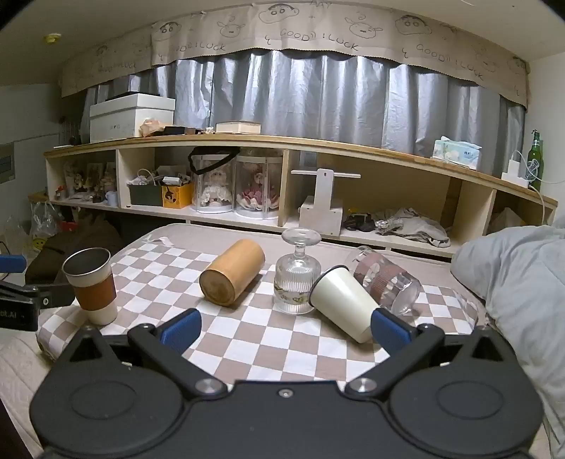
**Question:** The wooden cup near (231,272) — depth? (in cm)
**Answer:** ~40.5cm

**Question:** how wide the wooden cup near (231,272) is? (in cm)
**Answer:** ~7.1cm

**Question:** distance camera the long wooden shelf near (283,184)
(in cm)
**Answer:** ~80.4cm

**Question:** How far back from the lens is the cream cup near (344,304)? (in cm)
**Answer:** ~36.3cm

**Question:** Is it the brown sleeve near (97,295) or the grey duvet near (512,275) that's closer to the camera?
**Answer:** the brown sleeve

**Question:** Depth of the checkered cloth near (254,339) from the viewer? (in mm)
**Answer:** ~358mm

